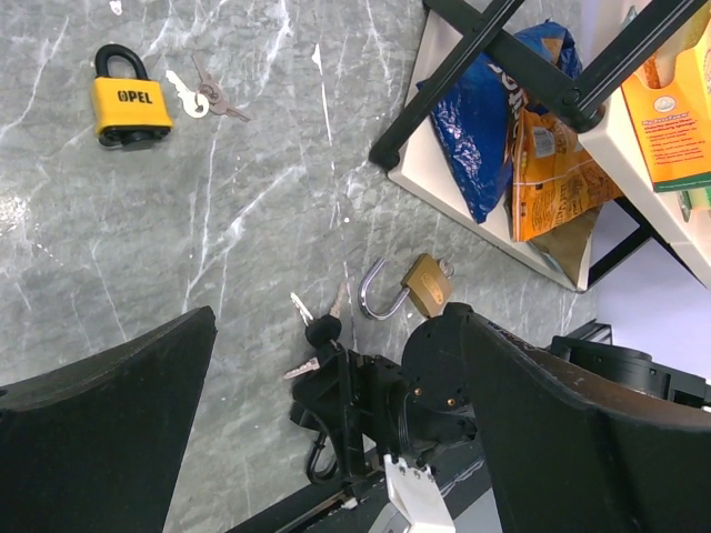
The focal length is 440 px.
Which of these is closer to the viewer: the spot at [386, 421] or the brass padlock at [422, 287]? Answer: The spot at [386, 421]
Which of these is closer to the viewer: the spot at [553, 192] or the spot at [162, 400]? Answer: The spot at [162, 400]
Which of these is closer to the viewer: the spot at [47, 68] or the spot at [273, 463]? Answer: The spot at [47, 68]
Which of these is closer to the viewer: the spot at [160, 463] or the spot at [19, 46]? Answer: The spot at [160, 463]
